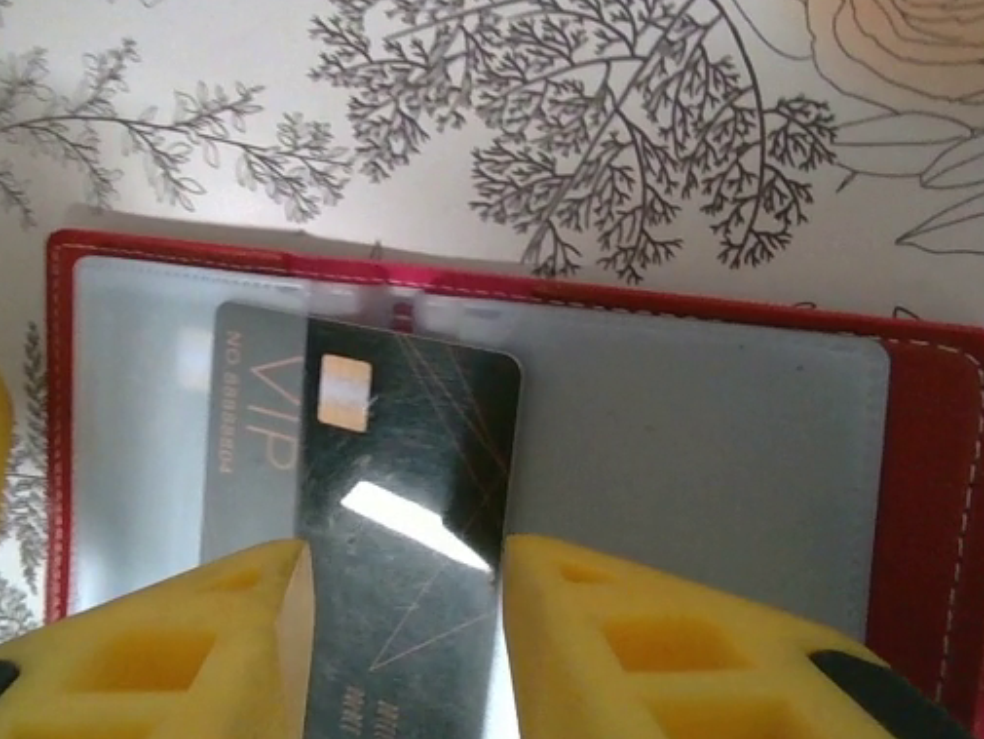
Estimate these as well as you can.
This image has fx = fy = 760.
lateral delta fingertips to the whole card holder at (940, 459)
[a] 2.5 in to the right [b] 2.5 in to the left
a
